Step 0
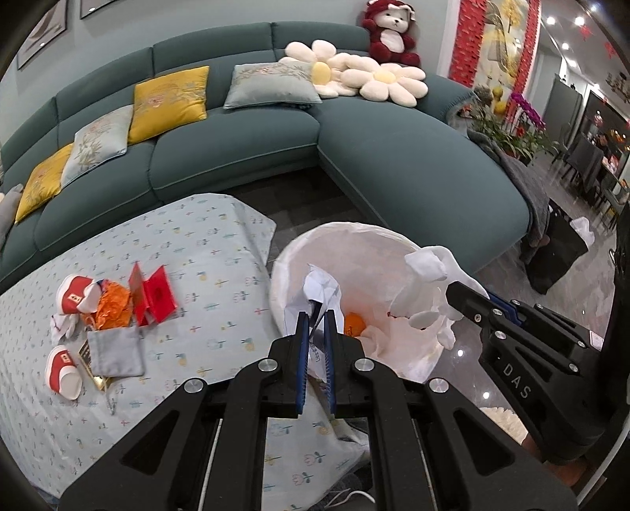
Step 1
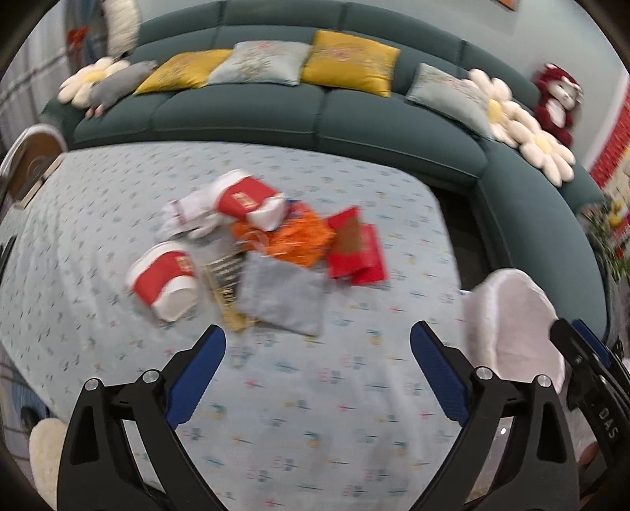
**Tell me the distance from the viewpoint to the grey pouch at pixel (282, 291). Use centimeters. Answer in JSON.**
{"answer_cm": 26.2}

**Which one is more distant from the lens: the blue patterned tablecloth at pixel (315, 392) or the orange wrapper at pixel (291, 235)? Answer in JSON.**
{"answer": "orange wrapper"}

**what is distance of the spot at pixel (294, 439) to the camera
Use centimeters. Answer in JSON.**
{"answer_cm": 18.6}

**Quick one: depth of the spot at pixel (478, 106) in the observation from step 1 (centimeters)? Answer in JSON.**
{"answer_cm": 76.2}

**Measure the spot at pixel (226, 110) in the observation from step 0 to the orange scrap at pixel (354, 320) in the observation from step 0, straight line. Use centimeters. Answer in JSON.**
{"answer_cm": 101.3}

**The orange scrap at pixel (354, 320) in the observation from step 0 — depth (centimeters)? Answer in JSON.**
{"answer_cm": 52.2}

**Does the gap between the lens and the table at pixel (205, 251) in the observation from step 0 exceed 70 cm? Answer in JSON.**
{"answer": false}

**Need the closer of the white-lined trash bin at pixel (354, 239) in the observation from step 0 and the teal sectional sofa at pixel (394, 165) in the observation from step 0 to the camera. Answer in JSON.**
{"answer": "white-lined trash bin"}

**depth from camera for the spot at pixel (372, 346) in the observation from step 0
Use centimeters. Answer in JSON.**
{"answer_cm": 47.9}

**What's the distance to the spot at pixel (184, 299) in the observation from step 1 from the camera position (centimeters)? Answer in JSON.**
{"answer_cm": 22.9}

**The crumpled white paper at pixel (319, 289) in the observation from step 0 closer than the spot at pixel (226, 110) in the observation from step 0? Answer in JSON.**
{"answer": true}

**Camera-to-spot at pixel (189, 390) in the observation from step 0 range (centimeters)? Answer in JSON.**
{"answer_cm": 6.1}

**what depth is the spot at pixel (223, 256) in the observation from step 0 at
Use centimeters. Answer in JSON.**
{"answer_cm": 36.9}

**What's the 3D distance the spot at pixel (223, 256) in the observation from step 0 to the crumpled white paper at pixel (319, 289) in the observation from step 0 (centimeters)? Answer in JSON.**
{"answer_cm": 27.4}

